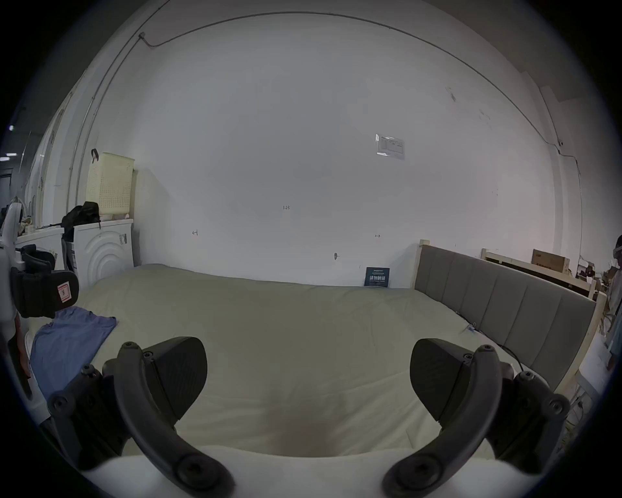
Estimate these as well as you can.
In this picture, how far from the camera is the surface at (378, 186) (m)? 1.119
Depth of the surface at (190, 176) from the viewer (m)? 1.047
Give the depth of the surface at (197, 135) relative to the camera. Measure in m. 0.995
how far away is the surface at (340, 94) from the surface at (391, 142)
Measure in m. 0.502
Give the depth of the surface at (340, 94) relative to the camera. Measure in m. 0.997
